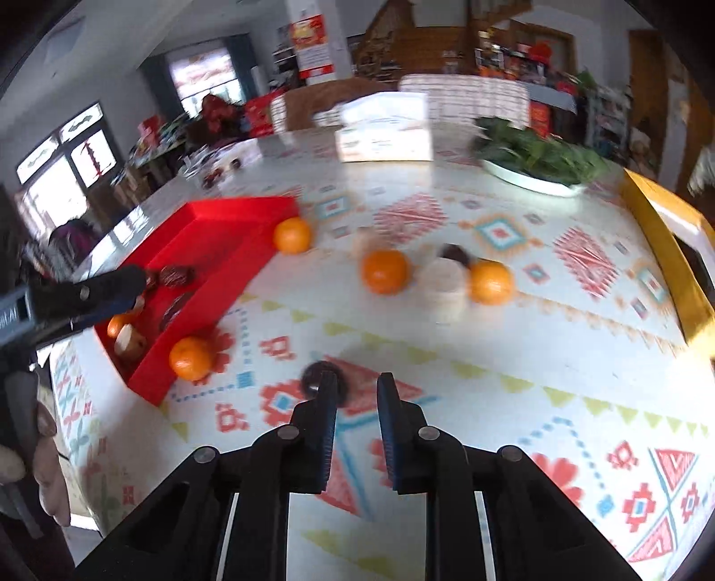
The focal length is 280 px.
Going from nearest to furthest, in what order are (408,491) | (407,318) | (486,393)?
1. (408,491)
2. (486,393)
3. (407,318)

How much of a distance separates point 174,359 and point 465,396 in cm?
19.4

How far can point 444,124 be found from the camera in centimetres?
50.9

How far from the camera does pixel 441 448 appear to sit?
0.231ft

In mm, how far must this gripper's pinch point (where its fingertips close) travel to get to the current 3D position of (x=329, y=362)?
45

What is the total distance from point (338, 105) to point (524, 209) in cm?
80.6

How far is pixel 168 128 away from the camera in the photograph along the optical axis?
2579 millimetres

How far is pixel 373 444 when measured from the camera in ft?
0.44

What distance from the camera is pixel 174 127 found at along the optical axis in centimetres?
255.9

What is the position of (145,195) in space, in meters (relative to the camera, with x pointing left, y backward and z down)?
(3.211, -3.066, -1.745)

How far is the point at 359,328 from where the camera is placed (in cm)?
18.7

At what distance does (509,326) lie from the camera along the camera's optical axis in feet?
0.54

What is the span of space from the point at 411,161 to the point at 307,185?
0.16 meters

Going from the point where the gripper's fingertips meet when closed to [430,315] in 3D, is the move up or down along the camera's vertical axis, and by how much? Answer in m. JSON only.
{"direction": "up", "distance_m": 0.032}

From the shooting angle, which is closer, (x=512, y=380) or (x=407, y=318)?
(x=512, y=380)

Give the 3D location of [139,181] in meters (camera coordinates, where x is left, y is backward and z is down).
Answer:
(3.271, -2.906, -1.941)

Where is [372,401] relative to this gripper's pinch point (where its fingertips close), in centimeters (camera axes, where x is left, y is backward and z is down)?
(-1.0, -2.2, 1.7)

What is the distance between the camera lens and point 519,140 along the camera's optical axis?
0.26 meters

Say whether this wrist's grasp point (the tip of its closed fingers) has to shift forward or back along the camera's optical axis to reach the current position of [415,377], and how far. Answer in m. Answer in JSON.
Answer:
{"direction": "forward", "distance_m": 0.026}

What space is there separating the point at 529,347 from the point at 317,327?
0.15m

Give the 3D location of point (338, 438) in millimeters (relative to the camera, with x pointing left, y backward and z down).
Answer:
(8, -140, 72)

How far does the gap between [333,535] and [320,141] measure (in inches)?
25.81

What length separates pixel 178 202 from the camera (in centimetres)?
49.1

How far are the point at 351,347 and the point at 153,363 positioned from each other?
149 millimetres

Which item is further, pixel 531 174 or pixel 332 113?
pixel 332 113

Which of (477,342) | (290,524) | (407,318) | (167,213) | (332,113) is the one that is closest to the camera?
(290,524)
